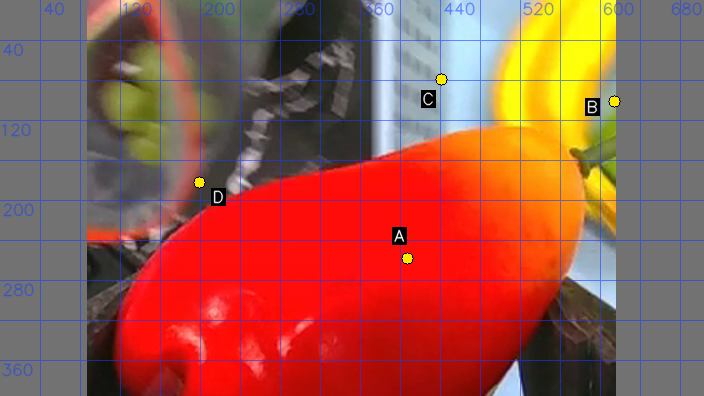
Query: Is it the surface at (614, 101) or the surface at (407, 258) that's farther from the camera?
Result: The surface at (614, 101).
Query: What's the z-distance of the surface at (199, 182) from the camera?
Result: About 443 mm.
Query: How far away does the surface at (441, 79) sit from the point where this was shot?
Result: About 371 mm.
